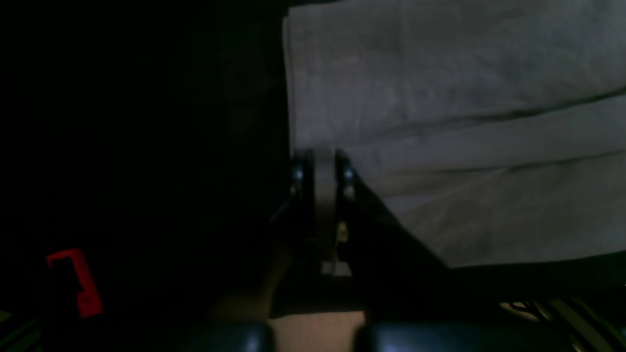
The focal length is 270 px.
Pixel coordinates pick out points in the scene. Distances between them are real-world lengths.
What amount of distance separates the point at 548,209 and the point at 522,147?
0.131ft

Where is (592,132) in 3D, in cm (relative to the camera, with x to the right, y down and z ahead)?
(14.6, -2.5, 13.9)

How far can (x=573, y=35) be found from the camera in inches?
5.30

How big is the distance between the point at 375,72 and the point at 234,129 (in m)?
0.092

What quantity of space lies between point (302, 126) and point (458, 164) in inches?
3.58

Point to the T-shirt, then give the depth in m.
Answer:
(440, 97), 0.149 m

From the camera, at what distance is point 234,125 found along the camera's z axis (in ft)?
0.553

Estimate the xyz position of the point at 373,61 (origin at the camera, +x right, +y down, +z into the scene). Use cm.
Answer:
(3.1, -6.6, 14.9)

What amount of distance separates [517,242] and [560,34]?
0.115 meters

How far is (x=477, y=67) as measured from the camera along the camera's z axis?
5.66 inches

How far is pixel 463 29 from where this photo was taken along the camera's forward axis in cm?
14.1

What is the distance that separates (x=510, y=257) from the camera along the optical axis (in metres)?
0.160

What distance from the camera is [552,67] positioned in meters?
0.138

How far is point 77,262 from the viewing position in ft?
0.653

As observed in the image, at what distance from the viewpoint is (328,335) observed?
175mm
